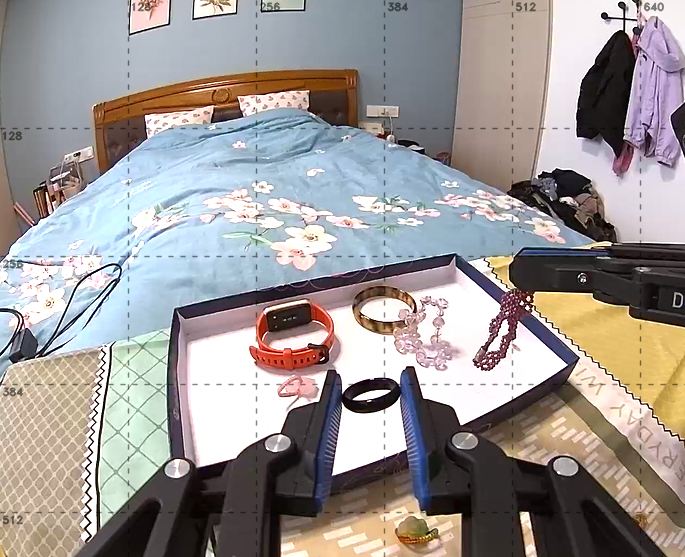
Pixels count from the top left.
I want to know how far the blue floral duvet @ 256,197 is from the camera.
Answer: 79.4 centimetres
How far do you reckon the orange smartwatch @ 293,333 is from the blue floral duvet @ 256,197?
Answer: 58.4 centimetres
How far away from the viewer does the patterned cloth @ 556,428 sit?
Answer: 19.7 centimetres
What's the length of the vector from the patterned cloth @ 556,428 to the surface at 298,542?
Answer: 19.9 centimetres
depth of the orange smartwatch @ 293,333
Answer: 29.3 centimetres
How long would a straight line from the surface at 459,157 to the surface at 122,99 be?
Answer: 256.0 centimetres
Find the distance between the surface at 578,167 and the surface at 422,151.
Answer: 111.2 centimetres
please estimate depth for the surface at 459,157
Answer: 251.0 centimetres
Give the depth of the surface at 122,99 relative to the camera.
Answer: 159.6 centimetres
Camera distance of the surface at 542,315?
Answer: 31.4 centimetres
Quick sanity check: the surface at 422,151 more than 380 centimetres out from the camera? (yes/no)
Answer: no
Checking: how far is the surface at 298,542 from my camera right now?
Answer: 14.3 centimetres
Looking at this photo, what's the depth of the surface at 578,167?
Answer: 146.6 centimetres
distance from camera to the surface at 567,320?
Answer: 30.6 centimetres
